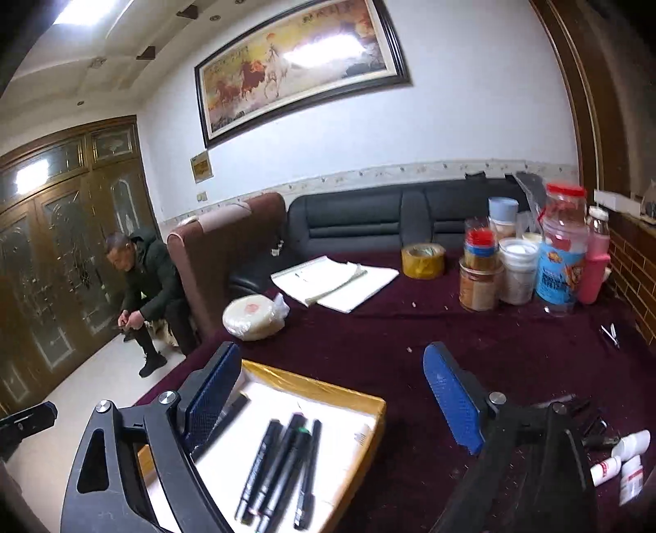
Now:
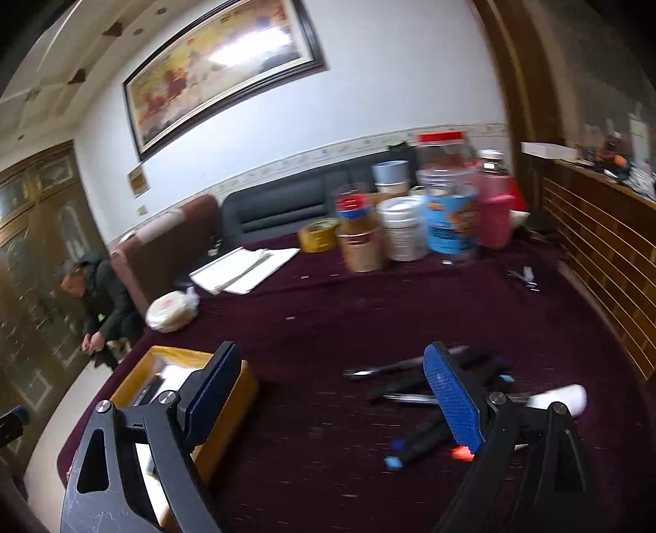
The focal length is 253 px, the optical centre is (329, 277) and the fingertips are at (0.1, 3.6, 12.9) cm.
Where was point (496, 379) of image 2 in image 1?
[596, 425]
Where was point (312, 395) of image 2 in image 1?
[450, 438]
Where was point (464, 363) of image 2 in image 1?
[572, 411]
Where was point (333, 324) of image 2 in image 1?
[458, 363]
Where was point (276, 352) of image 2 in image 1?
[398, 386]
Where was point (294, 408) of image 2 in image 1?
[432, 450]
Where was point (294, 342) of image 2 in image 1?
[419, 378]
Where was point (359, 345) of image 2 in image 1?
[488, 388]
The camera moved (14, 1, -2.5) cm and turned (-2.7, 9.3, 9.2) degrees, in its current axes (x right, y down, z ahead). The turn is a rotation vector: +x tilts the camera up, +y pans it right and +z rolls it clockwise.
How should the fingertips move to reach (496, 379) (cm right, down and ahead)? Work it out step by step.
Same point in image 1: (596, 425)
Lens distortion: too large to triangulate
Depth by eye ≈ 20.2 cm
Right of the camera ≈ 17.1 cm
Down from the camera ≈ 10.5 cm
Offset = (right, down, depth) − fingertips = (17.1, 10.5, 20.2) − (0.1, 3.6, 12.9) = (17.0, 6.9, 7.3) cm
Between the fingers? no
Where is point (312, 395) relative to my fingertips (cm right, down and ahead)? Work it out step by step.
Same point in image 1: (450, 438)
Lens distortion: too large to triangulate
Depth by eye ≈ 26.8 cm
Right of the camera ≈ -2.0 cm
Down from the camera ≈ 13.5 cm
Offset = (right, down, depth) − fingertips = (-2.0, 13.5, 26.8) − (0.1, 3.6, 12.9) = (-2.1, 9.9, 13.9) cm
Between the fingers? no
